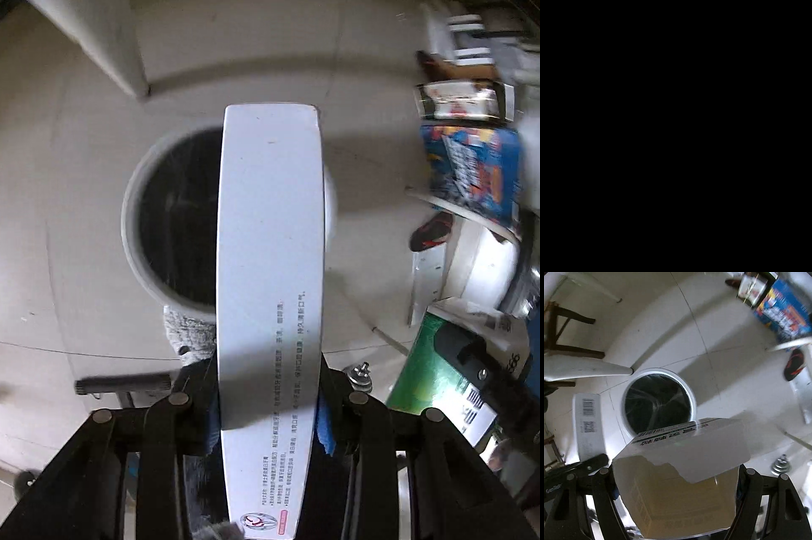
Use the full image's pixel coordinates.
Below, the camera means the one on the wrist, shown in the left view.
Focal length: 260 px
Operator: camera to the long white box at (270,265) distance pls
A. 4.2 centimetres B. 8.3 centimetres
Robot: B. 8.3 centimetres
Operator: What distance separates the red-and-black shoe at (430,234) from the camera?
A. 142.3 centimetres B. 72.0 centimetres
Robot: B. 72.0 centimetres
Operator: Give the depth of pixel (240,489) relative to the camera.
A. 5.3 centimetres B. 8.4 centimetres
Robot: B. 8.4 centimetres
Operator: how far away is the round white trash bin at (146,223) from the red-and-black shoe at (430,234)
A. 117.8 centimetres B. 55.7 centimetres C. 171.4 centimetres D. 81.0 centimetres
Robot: D. 81.0 centimetres
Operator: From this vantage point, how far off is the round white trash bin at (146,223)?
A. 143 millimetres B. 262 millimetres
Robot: B. 262 millimetres
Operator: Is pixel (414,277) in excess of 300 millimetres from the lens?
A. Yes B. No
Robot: A. Yes
